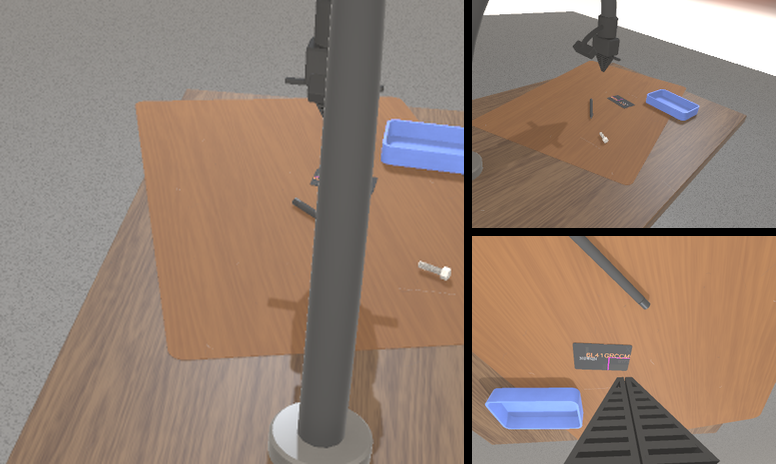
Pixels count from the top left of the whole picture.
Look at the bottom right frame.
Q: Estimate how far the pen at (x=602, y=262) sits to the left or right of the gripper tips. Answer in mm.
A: 12 millimeters left.
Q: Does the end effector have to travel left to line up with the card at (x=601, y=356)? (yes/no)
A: Yes.
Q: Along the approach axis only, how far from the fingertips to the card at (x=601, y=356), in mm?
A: 118 millimeters.
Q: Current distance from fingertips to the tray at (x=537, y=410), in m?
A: 0.306 meters.
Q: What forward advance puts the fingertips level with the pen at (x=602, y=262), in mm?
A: 106 millimeters.
